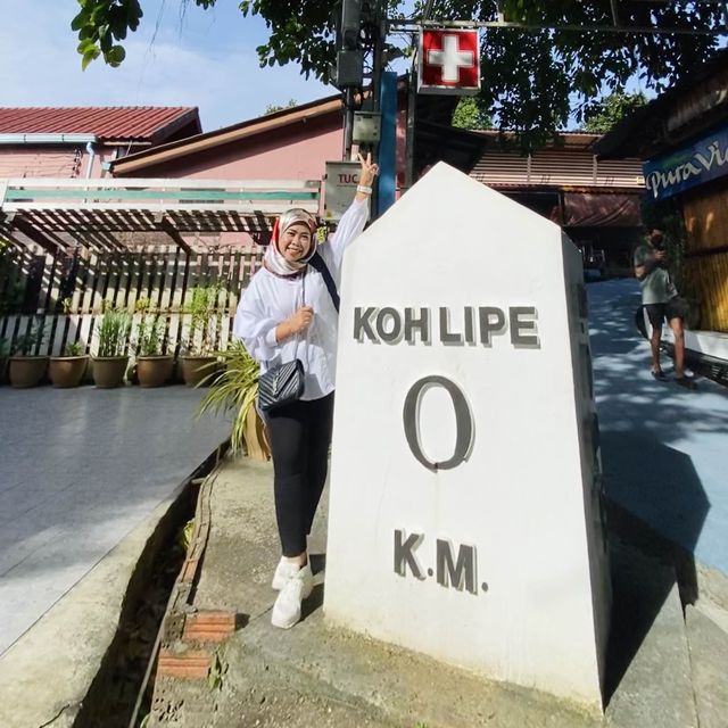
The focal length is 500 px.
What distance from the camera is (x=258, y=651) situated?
174cm

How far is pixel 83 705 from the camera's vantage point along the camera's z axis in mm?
1519

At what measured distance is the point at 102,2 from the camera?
298 cm

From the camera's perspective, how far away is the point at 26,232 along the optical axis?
7727 mm

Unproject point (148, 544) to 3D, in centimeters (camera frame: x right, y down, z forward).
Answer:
(-106, 89, 248)

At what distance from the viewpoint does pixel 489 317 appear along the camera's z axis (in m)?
1.59

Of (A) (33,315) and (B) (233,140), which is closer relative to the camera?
(A) (33,315)

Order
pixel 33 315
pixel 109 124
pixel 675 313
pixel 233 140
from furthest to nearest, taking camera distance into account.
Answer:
pixel 109 124 > pixel 233 140 > pixel 33 315 > pixel 675 313

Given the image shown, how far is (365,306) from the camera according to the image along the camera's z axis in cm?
182

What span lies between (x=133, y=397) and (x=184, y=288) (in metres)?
2.15

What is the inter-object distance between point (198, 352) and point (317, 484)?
5.36 m

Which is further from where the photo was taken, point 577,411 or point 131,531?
point 131,531

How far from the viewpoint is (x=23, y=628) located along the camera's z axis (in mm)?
1812

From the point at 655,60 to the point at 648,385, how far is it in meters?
4.98

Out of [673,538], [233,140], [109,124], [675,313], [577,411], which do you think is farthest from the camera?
[109,124]

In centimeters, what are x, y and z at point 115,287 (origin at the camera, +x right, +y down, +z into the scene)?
(-374, -116, 760)

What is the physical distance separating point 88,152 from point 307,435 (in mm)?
11036

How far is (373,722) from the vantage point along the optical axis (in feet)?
4.95

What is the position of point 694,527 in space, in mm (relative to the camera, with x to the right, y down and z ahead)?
(1684, 832, 2572)

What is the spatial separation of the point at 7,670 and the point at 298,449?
3.75 feet

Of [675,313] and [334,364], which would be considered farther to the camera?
[675,313]

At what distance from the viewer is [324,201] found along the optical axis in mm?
4520

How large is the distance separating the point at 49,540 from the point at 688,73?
8452 mm
